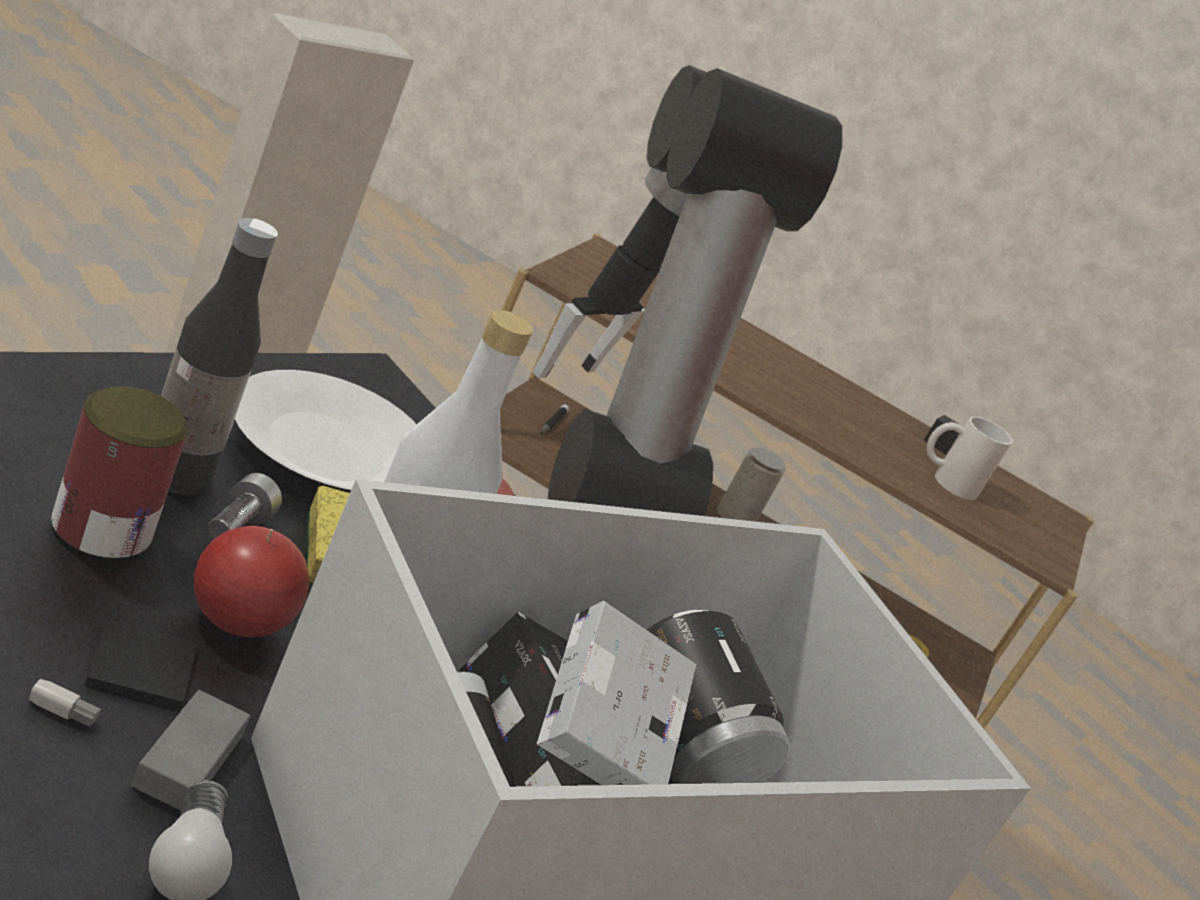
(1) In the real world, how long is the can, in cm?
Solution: 12.7 centimetres
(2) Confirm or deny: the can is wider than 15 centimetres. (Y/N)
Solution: N
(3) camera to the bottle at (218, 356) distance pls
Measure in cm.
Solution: 113.6 centimetres
